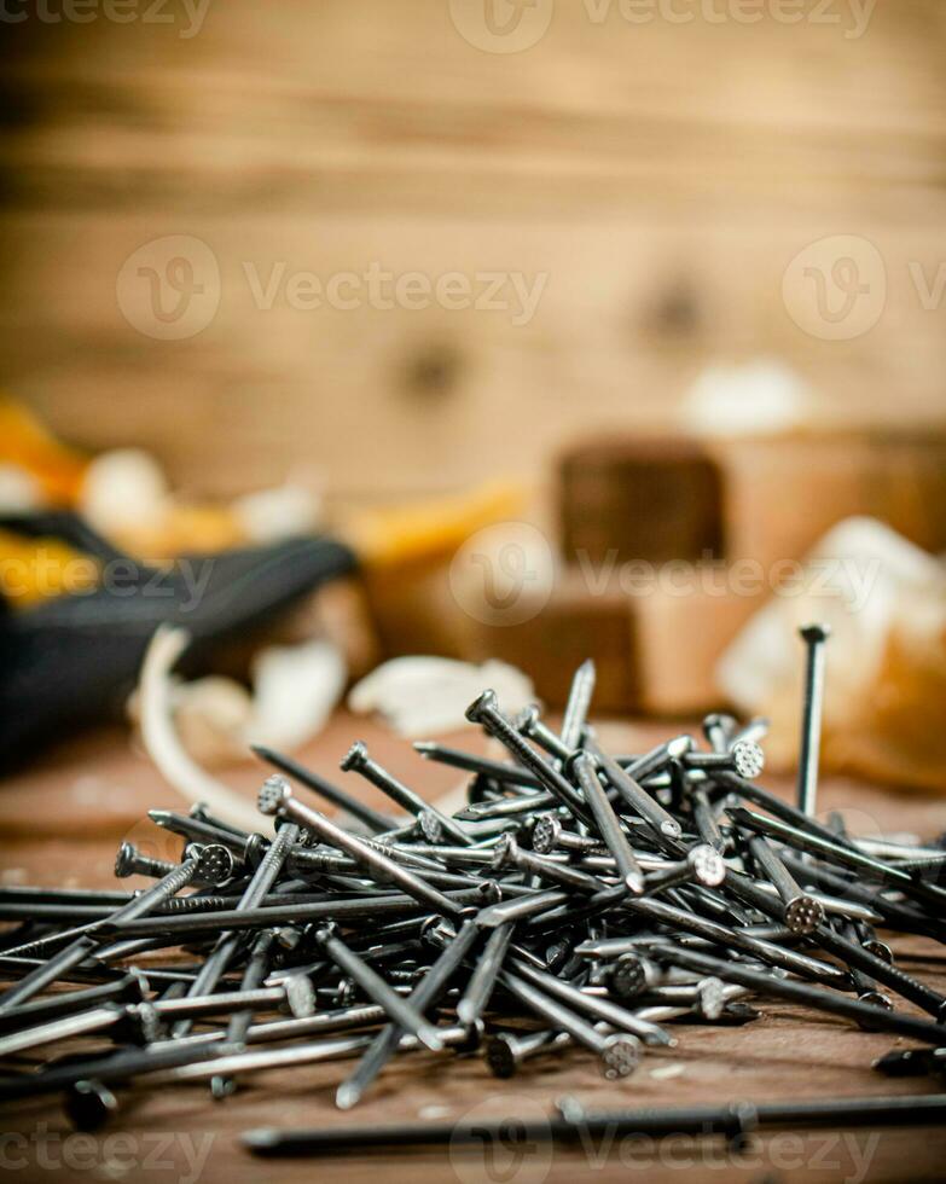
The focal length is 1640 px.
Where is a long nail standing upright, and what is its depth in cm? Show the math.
Position in the image: (812, 717)
Opposite edges: (807, 813), (817, 625)
Size in the image = √((817 - 807)² + (813 - 625)²) = 188 px
Real size ≈ 5.5 cm
Distance = focal length · real size / size in the image = 1640 · 5.5 / 188 = 48.0 cm
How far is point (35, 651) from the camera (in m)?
0.633
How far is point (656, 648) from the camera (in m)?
0.684
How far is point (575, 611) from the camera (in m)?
0.693
